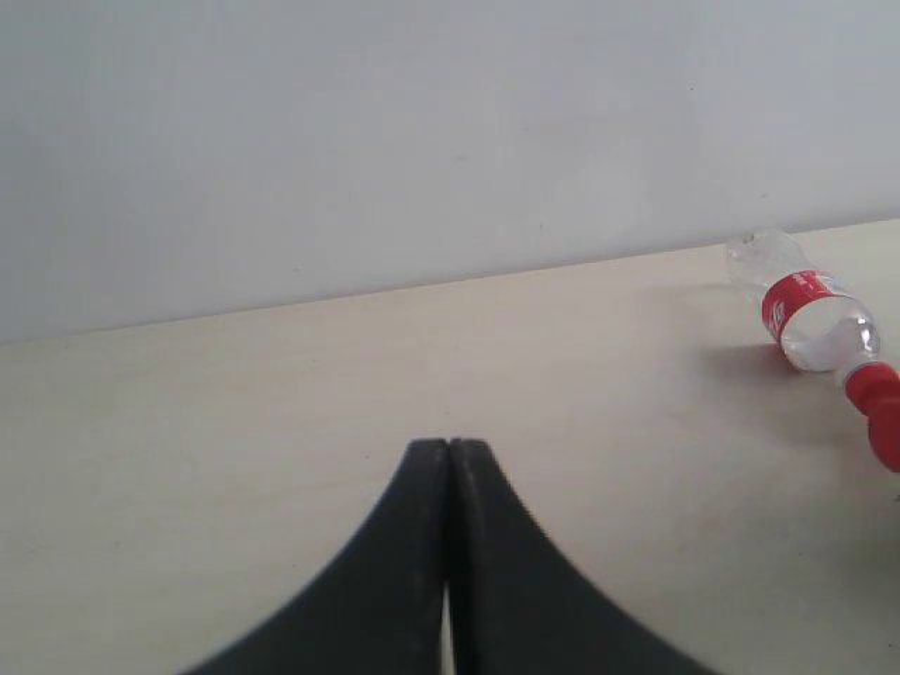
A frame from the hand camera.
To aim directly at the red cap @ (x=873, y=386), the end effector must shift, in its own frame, down.
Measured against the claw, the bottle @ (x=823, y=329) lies right.
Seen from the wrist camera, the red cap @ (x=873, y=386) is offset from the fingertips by 24.2 cm right.
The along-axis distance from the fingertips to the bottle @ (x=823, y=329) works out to 34.3 cm.
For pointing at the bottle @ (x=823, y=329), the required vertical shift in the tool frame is down.
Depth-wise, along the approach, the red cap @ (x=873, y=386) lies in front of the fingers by 25.7 cm.
